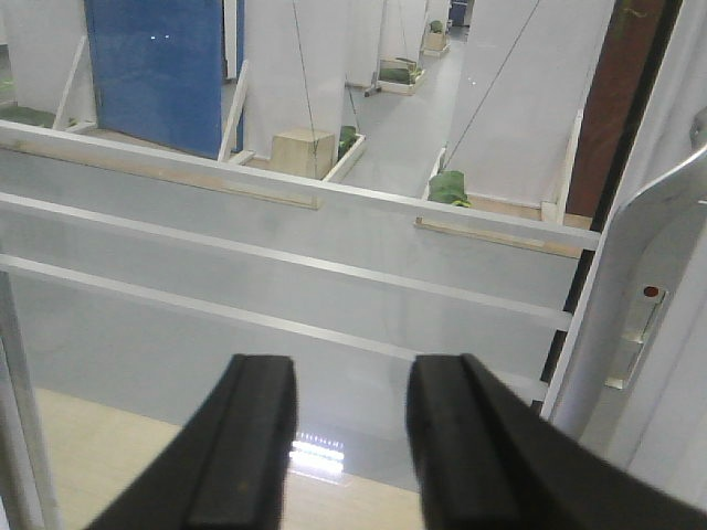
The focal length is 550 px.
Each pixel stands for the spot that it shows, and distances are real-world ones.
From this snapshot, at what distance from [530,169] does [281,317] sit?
0.781 ft

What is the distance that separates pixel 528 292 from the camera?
1.345ft

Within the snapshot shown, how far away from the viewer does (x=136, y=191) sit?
1.499 ft

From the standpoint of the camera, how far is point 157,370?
548 mm

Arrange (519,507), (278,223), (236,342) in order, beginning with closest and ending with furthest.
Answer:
1. (519,507)
2. (278,223)
3. (236,342)

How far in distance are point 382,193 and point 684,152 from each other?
18.9 cm

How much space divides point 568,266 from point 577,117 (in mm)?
107

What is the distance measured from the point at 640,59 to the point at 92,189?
422mm

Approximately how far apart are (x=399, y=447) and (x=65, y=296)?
35.4 centimetres

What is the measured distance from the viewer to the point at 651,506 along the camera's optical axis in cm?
6.9

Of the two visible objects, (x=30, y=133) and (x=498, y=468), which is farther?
(x=30, y=133)

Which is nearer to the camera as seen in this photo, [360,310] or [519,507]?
[519,507]

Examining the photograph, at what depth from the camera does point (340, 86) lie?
40.0 cm

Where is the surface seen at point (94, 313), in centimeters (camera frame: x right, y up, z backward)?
(-25.0, -6.4, -53.7)

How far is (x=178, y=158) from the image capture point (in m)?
0.427

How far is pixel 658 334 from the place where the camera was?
382mm

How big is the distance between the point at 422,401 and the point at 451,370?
1.0cm

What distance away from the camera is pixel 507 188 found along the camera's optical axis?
37.8cm

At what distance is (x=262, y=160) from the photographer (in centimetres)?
41.3

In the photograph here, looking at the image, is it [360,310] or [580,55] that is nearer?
[580,55]

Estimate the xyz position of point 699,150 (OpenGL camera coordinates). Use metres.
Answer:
(0.184, 0.051, -0.290)

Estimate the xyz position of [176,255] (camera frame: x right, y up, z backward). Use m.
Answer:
(-0.151, -0.007, -0.475)

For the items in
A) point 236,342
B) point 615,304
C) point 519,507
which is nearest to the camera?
point 519,507
